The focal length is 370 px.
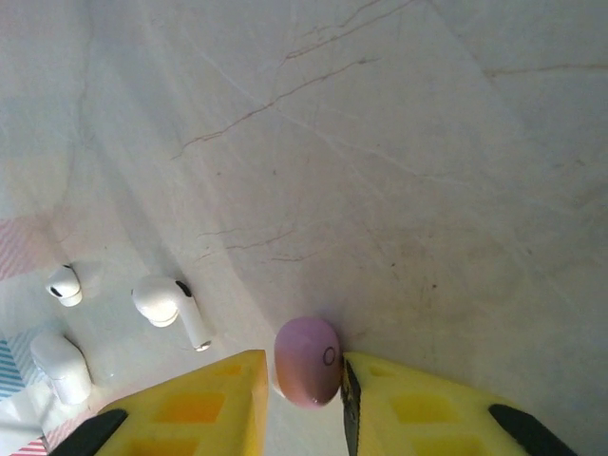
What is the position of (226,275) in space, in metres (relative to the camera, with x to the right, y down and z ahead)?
(-0.022, 0.014, 0.115)

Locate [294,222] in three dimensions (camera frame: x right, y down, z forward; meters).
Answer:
(-0.001, -0.002, 0.090)

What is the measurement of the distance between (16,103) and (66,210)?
0.209ft

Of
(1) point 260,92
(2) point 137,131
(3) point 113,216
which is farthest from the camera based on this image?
(3) point 113,216

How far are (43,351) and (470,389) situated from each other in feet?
0.951

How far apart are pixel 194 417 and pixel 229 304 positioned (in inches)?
1.95

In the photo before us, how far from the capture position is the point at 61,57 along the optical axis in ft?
0.477

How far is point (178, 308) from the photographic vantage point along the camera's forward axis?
12.9 cm

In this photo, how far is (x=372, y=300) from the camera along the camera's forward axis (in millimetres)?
82

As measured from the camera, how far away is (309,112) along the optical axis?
7.8 cm

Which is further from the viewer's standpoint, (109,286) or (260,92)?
(109,286)

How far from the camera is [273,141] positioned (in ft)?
0.284

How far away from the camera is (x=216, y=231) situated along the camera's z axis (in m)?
0.112

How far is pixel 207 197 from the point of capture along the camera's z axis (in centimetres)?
11.0

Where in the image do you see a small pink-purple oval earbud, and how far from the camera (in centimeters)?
(307, 361), 8.7 centimeters

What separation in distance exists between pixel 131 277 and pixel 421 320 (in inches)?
5.21

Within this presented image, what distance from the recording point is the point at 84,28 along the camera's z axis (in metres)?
0.127

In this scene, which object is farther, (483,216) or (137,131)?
(137,131)
